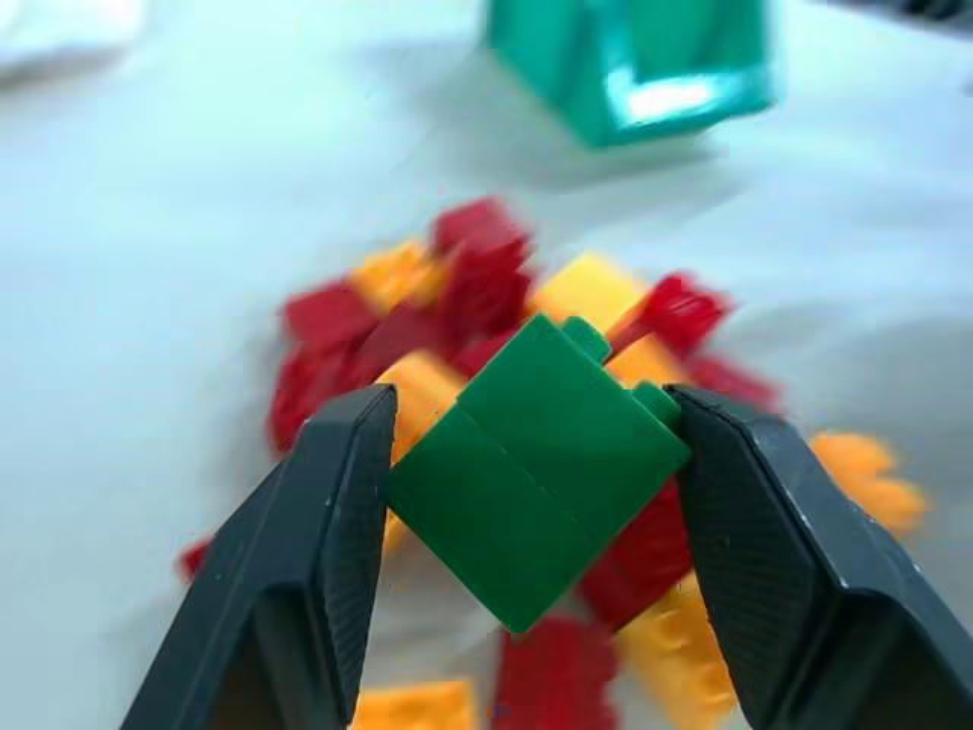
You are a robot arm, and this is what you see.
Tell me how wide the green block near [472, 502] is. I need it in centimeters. 1.9
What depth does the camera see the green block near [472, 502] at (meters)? 0.094
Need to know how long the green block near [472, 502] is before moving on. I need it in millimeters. 32
